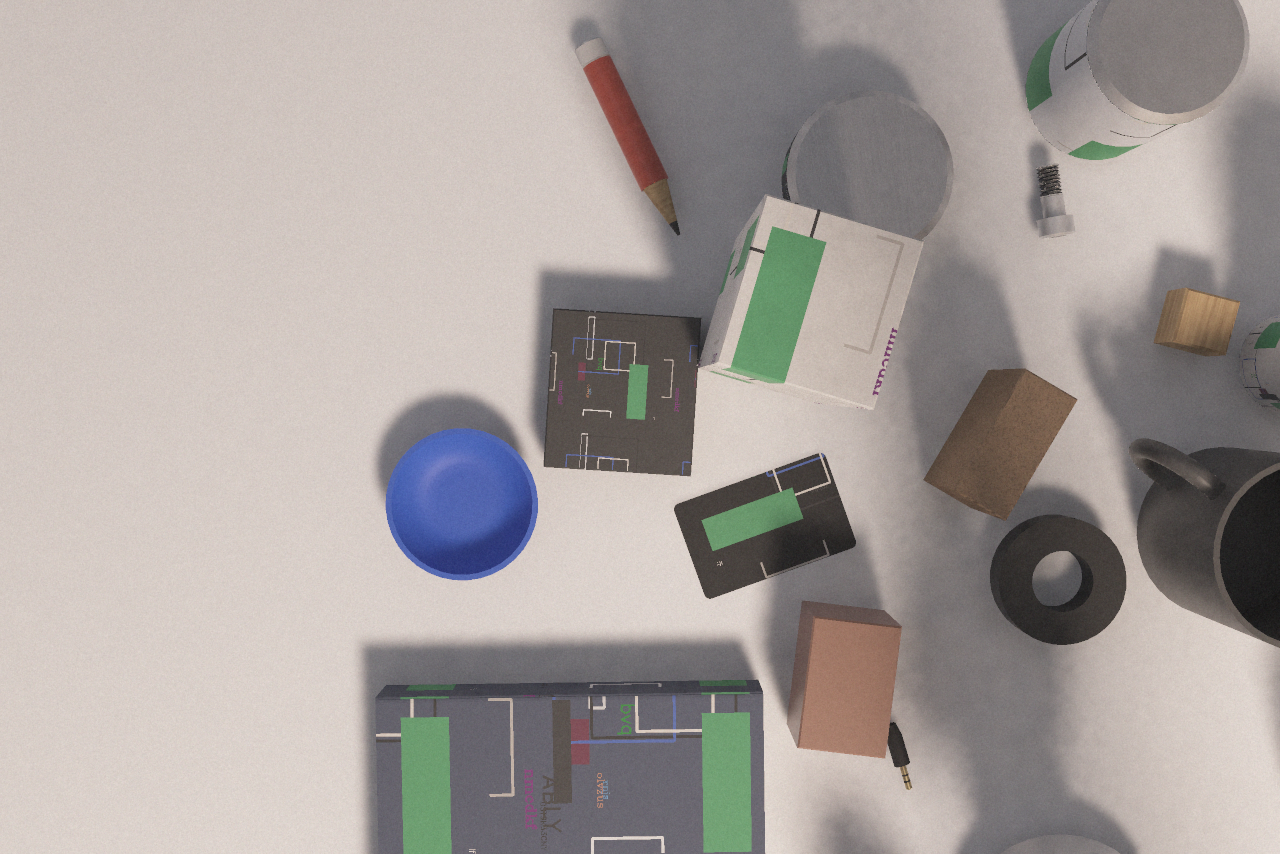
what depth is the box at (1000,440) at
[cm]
67.7 cm
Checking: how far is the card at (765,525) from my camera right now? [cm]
75.1 cm
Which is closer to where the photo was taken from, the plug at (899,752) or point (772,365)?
point (772,365)
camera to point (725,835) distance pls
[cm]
72.7 cm
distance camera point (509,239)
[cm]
74.8 cm
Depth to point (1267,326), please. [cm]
72.9 cm
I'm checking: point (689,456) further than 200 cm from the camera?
no
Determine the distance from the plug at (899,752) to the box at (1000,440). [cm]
18.4 cm
